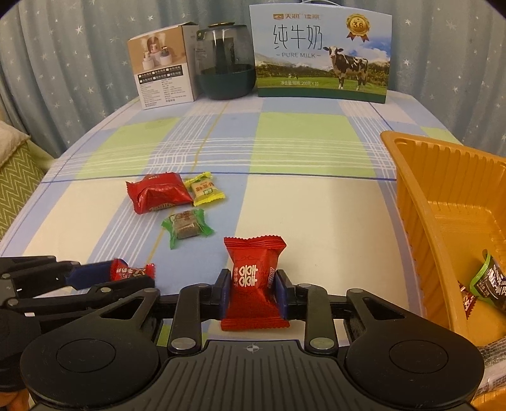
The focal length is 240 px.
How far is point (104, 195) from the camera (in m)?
0.266
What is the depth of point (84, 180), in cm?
30.1
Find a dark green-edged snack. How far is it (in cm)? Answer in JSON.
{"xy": [185, 224], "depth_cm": 20.1}
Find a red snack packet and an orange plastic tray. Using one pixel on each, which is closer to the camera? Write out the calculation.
Red snack packet: at (252, 309), depth ≈ 12.6 cm
Orange plastic tray: at (450, 187), depth ≈ 19.2 cm
Compare the depths: 12.6 < 19.2
Closer to the camera: red snack packet
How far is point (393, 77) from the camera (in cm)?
49.6
